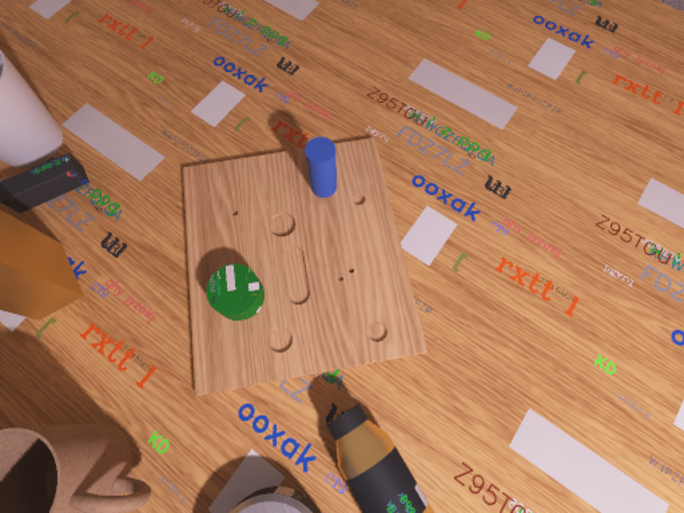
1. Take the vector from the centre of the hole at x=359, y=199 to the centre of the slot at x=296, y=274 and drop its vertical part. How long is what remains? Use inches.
3.8 inches
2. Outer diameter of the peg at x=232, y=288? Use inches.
1.7 inches
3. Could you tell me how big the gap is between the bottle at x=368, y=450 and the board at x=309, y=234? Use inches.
1.2 inches
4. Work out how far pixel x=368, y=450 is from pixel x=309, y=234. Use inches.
7.5 inches
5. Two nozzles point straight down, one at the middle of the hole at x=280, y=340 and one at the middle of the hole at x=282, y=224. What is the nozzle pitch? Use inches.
4.3 inches
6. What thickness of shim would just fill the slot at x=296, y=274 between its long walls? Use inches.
0.8 inches
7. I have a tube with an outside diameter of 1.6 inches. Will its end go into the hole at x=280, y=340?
nope
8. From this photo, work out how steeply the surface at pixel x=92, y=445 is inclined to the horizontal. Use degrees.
89 degrees
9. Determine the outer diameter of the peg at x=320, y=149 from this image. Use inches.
1.0 inches
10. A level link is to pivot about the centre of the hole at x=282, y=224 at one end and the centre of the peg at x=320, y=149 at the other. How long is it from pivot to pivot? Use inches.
2.2 inches
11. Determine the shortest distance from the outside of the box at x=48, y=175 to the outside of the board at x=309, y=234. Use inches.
3.8 inches
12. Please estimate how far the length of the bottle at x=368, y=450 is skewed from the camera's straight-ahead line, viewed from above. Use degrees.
30 degrees
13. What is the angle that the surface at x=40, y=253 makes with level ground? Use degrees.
90 degrees
